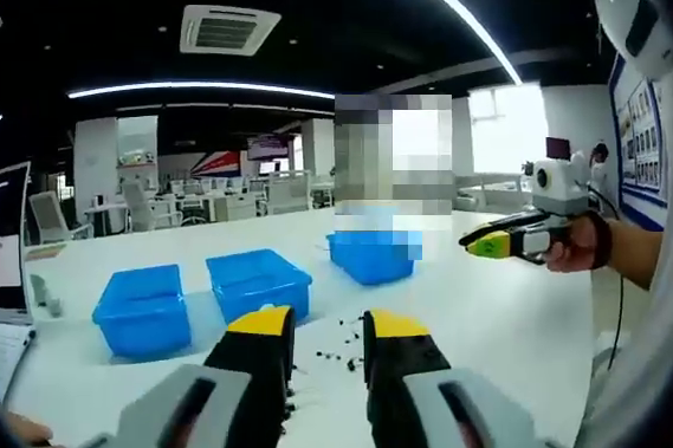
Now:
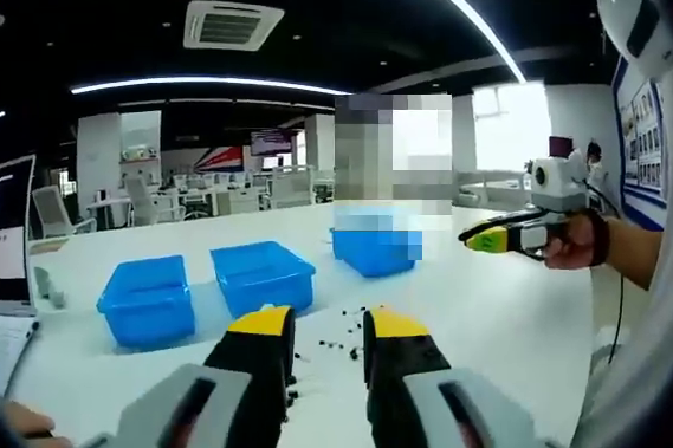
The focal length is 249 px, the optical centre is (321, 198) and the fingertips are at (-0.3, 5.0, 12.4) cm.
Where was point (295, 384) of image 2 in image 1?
[292, 397]
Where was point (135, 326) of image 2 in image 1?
[131, 337]
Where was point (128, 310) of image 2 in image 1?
[124, 320]
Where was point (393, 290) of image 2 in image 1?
[391, 296]
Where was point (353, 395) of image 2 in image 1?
[350, 405]
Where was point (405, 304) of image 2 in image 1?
[404, 308]
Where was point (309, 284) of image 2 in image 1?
[305, 294]
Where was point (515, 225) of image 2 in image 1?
[517, 229]
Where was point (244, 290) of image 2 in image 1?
[240, 300]
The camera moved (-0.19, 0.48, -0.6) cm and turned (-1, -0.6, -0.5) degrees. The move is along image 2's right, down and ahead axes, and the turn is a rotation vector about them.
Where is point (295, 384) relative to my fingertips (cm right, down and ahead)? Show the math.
Same point in image 1: (292, 397)
Lens distortion: too large to triangulate
Estimated depth: about 17.4 cm
Right of the camera: about -2.4 cm
Down from the camera: about 16.5 cm
Offset = (right, down, depth) - fingertips = (-2.4, 16.5, 17.4) - (-0.3, 5.0, 12.4) = (-2.1, 11.5, 5.0) cm
Is that point where the fingertips would close? no
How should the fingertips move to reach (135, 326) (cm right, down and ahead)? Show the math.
Same point in image 1: (131, 337)
Lens distortion: too large to triangulate
Estimated depth: about 19.1 cm
Right of the camera: about -20.8 cm
Down from the camera: about 14.3 cm
Offset = (right, down, depth) - fingertips = (-20.8, 14.3, 19.1) - (-0.3, 5.0, 12.4) = (-20.5, 9.3, 6.7) cm
Is that point where the fingertips would close? no
